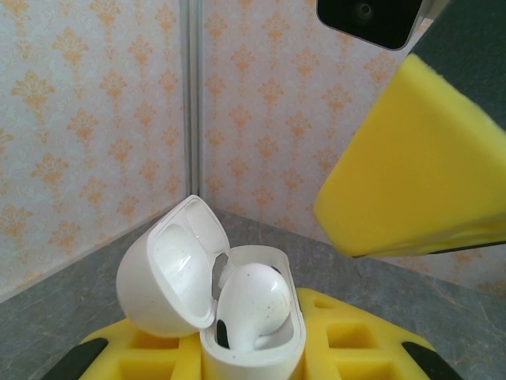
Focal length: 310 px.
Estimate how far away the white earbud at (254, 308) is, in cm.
6.5
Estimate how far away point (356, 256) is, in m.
0.07
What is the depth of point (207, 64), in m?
0.71
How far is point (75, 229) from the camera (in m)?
0.57
